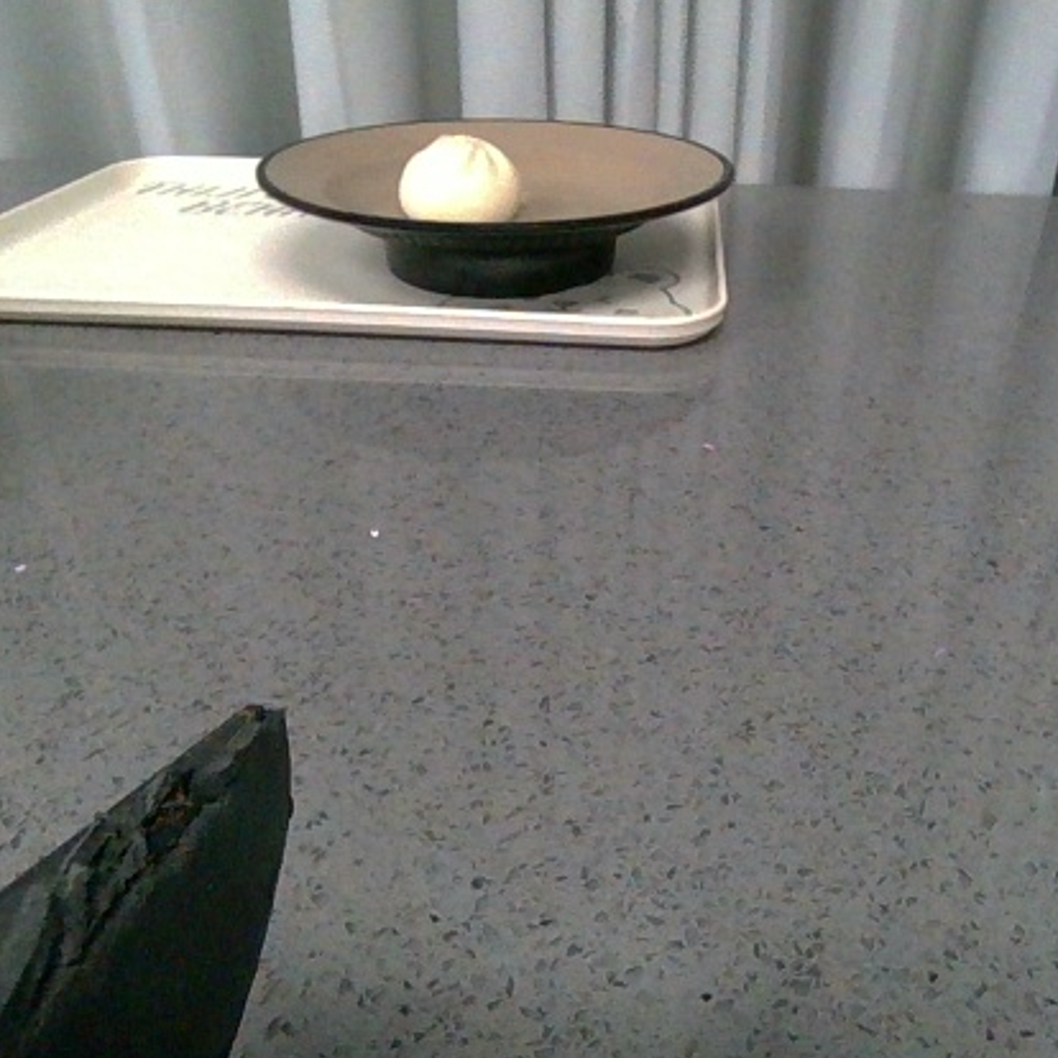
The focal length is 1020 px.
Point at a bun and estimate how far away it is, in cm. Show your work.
Location: (461, 177)
Endpoints: (399, 177), (517, 177)
Span in the image = 517 - 399 = 118 px
Physical span: about 5.4 cm
Depth = focal length * physical span / span in the image = 1020 * 5.4 / 118 = 46.7 cm
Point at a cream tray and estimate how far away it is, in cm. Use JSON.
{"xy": [88, 256], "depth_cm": 51.8}
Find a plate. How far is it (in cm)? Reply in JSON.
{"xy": [622, 169], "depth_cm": 54.6}
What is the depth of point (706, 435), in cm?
36.0
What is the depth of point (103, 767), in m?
0.216
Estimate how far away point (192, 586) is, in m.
0.274
